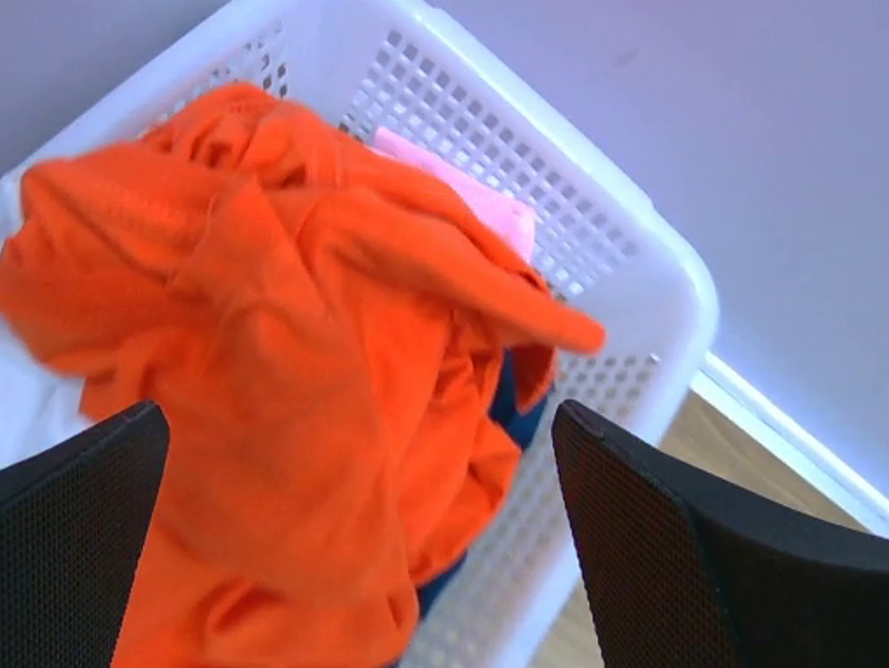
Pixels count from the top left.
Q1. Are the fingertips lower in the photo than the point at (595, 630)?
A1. No

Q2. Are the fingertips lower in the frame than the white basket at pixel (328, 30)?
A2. Yes

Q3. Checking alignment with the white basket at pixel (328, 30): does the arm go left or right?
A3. Left

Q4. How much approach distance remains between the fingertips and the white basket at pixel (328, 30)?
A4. 9.3 inches

